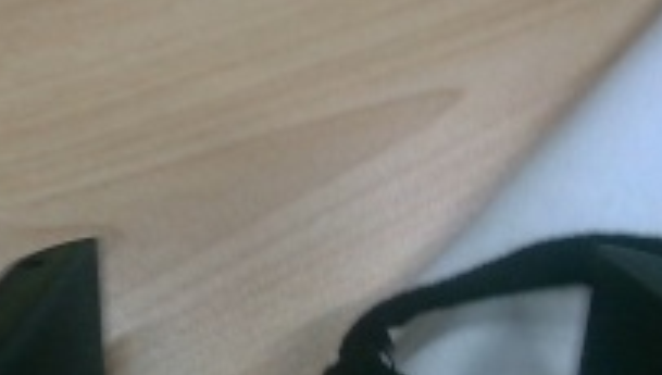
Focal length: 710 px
Q1. How far back from the lens is the surface at x=314, y=321?
[1] 17.5 centimetres
[2] 11.3 centimetres
[3] 27.2 centimetres
A1. [2]

Q2. How far back from the lens is the surface at x=37, y=246?
[1] 11.3 centimetres
[2] 7.1 centimetres
A2. [1]

Q3. How far back from the lens is the surface at x=552, y=249?
[1] 20.3 centimetres
[2] 37.7 centimetres
[3] 10.9 centimetres
[4] 70.1 centimetres
A3. [3]

Q4. How far back from the lens is the surface at x=220, y=63?
[1] 62.5 centimetres
[2] 37.9 centimetres
[3] 14.0 centimetres
[4] 23.0 centimetres
A4. [3]

